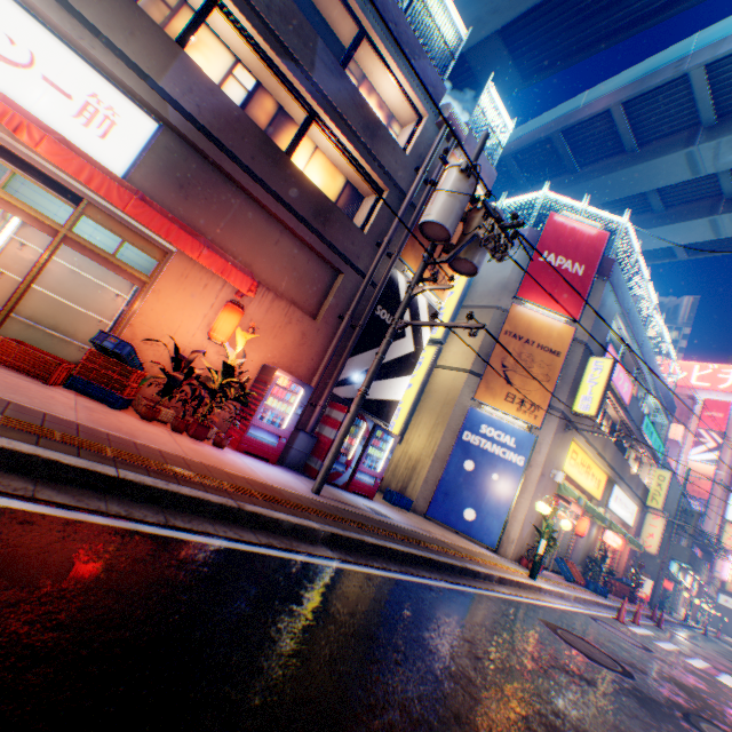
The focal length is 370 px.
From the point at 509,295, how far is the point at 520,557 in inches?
394

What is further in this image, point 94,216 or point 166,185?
point 166,185

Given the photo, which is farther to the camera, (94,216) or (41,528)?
(94,216)

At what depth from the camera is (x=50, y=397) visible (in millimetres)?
5227

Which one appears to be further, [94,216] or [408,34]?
[408,34]

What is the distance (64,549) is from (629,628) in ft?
52.4

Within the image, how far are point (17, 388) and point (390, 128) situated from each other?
474 inches

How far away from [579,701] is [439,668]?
2130 millimetres

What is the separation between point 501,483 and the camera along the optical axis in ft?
43.5

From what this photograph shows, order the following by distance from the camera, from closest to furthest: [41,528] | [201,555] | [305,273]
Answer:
1. [41,528]
2. [201,555]
3. [305,273]

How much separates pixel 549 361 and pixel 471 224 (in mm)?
7892

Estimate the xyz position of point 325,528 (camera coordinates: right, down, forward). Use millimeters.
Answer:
(-585, 2348, 5273)

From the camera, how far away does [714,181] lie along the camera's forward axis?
22.2m

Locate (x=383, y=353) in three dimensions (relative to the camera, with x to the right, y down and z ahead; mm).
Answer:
(402, -272, 8305)

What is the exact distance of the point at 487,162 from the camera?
1371cm

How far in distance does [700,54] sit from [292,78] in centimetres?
2187

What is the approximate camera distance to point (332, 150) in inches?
411

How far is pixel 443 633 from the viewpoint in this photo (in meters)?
4.17

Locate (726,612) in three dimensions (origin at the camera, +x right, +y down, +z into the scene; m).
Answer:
(56.04, 38.28, 56.84)

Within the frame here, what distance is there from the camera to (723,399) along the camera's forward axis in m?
49.1

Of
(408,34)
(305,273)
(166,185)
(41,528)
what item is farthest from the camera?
(408,34)

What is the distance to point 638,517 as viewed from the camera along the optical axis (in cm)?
2284

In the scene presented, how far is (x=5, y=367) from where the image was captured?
5656 mm
